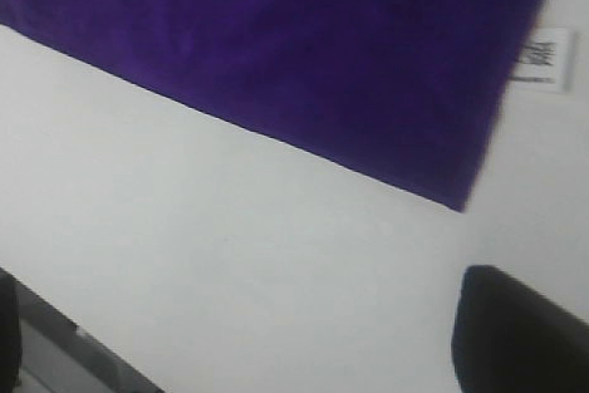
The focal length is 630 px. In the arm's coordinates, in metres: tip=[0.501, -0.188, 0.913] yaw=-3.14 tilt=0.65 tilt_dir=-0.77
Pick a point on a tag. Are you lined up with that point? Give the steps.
Tag: at (544, 60)
Where the gripper would land if it went straight down: (410, 252)
Error right in the image ≈ 0.052 m
Error up in the image ≈ 0.075 m
Image right, in the arm's axes = (cos(yaw), sin(yaw)) = (cos(-3.14), sin(-3.14)) = (-1.000, -0.002)
Image up, in the arm's axes = (-sin(yaw), cos(yaw)) = (0.002, -1.000)
Move = error right · image right + error up · image up = 0.052 · (-1.000, -0.002) + 0.075 · (0.002, -1.000) = (-0.052, -0.075) m
Target = tip + move = (0.501, -0.188) + (-0.052, -0.075) = (0.449, -0.263) m
Distance to move = √((-0.052)² + (-0.075)²) = 0.091 m
Lined up (within 0.02 m)? 0.091 ≥ 0.02, so no
